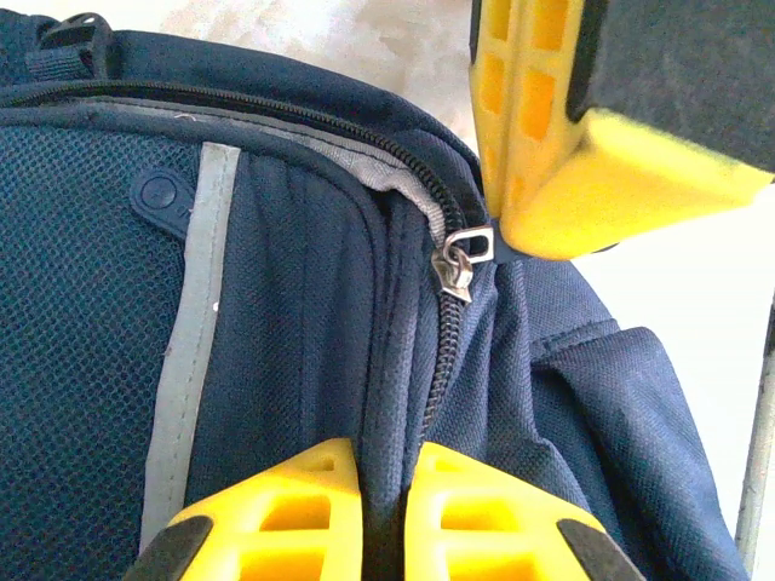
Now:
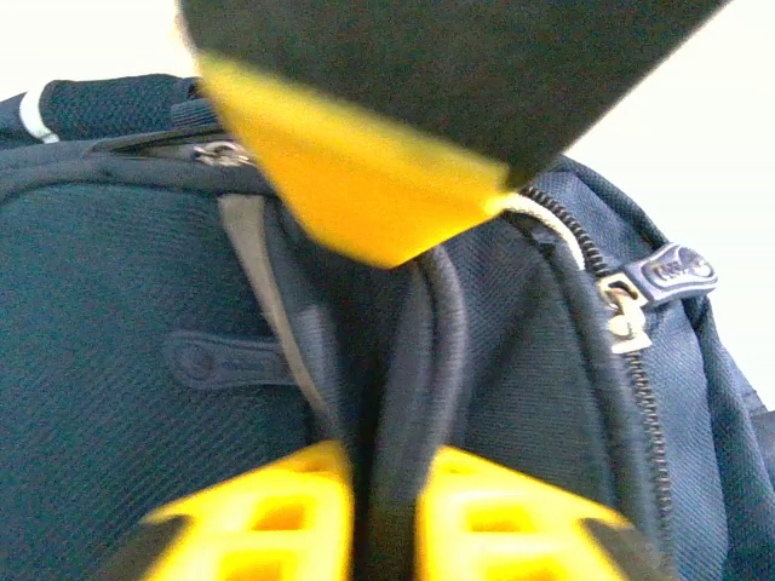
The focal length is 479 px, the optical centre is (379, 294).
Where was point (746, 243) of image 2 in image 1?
[680, 344]
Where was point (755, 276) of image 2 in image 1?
[686, 382]
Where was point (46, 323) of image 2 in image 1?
out of view
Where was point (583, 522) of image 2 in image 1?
on the gripper
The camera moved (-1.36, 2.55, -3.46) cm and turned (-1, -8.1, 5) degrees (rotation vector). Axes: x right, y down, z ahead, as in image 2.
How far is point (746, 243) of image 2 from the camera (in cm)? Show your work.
Match in image 1: (680, 344)
Lens distortion: small
Corrected for the turn = (680, 344) rotated by (1, 8.1, -5) degrees = (787, 308)
Shift in y = 308 - 243 = 65 px
Pixels from centre = 308 - 294 = 14 px
Depth = (focal length · move down - pixels from centre · move ahead) / shift = (479 · 2.55 - 14 · (-3.46)) / 65 = (1221.45 - (-48.44)) / 65 = 1269.89 / 65 = 19.5 cm
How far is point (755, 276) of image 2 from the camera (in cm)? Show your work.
Match in image 1: (686, 382)
Lens distortion: small
Corrected for the turn = (686, 382) rotated by (1, 8.1, -5) degrees = (798, 350)
Shift in y = 350 - 276 = 74 px
Pixels from centre = 350 - 294 = 56 px
Depth = (focal length · move down - pixels from centre · move ahead) / shift = (479 · 2.55 - 56 · (-3.46)) / 74 = (1221.45 - (-193.76)) / 74 = 1415.21 / 74 = 19.1 cm
